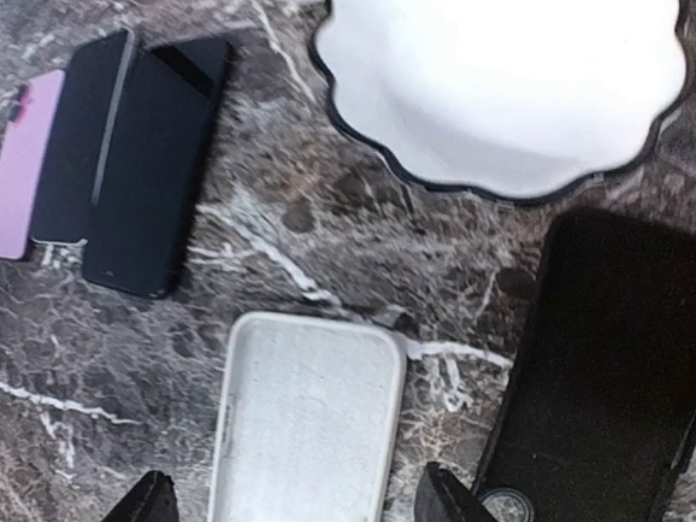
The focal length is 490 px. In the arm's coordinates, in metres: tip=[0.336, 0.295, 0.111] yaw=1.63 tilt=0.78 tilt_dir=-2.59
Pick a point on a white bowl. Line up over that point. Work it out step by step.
White bowl: pixel (496, 46)
Where the gripper would land: (403, 431)
Gap right in the image ≈ 0.054 m
Gap up in the image ≈ 0.150 m
Image right, in the arm's axes = (cos(yaw), sin(yaw)) = (cos(1.63), sin(1.63)) = (-0.059, 0.998)
Image up, in the arm's axes = (-sin(yaw), cos(yaw)) = (-0.998, -0.059)
Move = gap right × image right + gap up × image up = 0.054 × (-0.059, 0.998) + 0.150 × (-0.998, -0.059) = (-0.153, 0.045) m
New position = tip + move = (0.336, 0.295) + (-0.153, 0.045) = (0.183, 0.340) m
Length of the move = √((-0.153)² + 0.045²) = 0.159 m
Lined up before the move (within 0.02 m)? 0.159 ≥ 0.02, so no
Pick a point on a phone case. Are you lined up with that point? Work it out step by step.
Phone case: pixel (313, 386)
Where the gripper would land: (403, 431)
Gap right in the image ≈ -0.037 m
Gap up in the image ≈ 0.018 m
Image right, in the arm's axes = (cos(yaw), sin(yaw)) = (cos(1.63), sin(1.63)) = (-0.059, 0.998)
Image up, in the arm's axes = (-sin(yaw), cos(yaw)) = (-0.998, -0.059)
Move = gap right × image right + gap up × image up = -0.037 × (-0.059, 0.998) + 0.018 × (-0.998, -0.059) = (-0.016, -0.038) m
New position = tip + move = (0.336, 0.295) + (-0.016, -0.038) = (0.320, 0.257) m
Length of the move = √((-0.016)² + (-0.038)²) = 0.041 m
Lined up (within 0.02 m)? 0.041 ≥ 0.02, so no
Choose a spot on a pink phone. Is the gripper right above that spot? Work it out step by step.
Pink phone: pixel (12, 202)
Where the gripper would land: (403, 431)
Gap right in the image ≈ -0.276 m
Gap up in the image ≈ 0.137 m
Image right, in the arm's axes = (cos(yaw), sin(yaw)) = (cos(1.63), sin(1.63)) = (-0.059, 0.998)
Image up, in the arm's axes = (-sin(yaw), cos(yaw)) = (-0.998, -0.059)
Move = gap right × image right + gap up × image up = -0.276 × (-0.059, 0.998) + 0.137 × (-0.998, -0.059) = (-0.120, -0.284) m
New position = tip + move = (0.336, 0.295) + (-0.120, -0.284) = (0.216, 0.011) m
Length of the move = √((-0.120)² + (-0.284)²) = 0.308 m
Lined up (within 0.02 m)? 0.308 ≥ 0.02, so no
